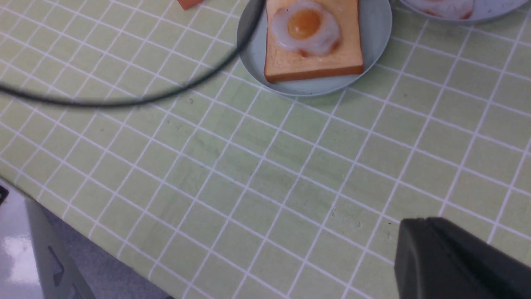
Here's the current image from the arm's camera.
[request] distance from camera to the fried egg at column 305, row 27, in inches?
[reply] 17.5 in
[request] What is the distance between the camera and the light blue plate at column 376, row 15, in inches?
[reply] 17.8 in
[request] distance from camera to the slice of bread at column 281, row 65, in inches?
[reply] 17.5 in
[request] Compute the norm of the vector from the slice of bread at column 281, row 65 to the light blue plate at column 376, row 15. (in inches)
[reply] 5.1 in
